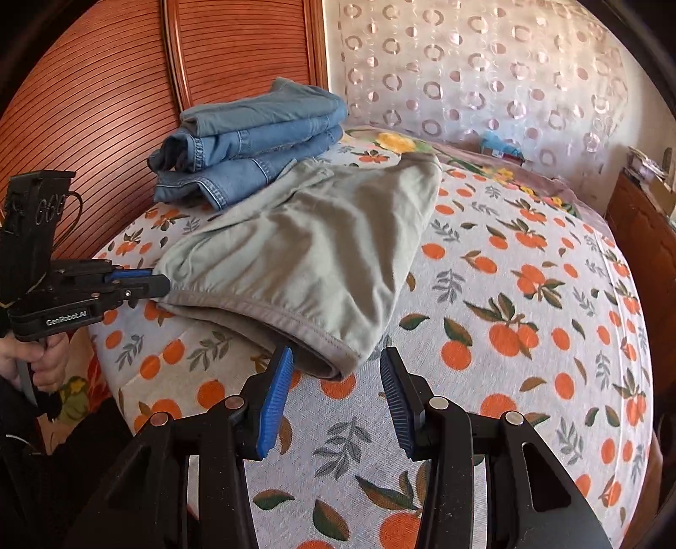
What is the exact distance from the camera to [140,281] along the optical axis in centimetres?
16.4

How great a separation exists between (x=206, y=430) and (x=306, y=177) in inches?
11.65

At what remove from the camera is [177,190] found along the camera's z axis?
27.0 centimetres

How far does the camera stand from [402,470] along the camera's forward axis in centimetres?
10.8

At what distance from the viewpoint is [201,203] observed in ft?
1.02

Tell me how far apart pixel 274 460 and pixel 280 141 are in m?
0.35

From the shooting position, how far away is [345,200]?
0.784 feet

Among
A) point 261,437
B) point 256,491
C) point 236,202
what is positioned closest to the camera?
point 261,437

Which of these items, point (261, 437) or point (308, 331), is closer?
point (261, 437)

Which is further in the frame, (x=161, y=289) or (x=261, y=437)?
(x=161, y=289)

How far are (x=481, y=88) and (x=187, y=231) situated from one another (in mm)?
2020

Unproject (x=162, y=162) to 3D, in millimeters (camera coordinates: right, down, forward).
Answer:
(-240, -174, 273)

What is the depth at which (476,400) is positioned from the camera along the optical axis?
0.13 m

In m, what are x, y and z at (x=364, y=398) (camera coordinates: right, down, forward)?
(0.017, 0.063, 0.138)

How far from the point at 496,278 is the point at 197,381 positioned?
0.24 m

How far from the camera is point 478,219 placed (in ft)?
0.82

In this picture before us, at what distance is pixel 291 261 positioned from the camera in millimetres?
186
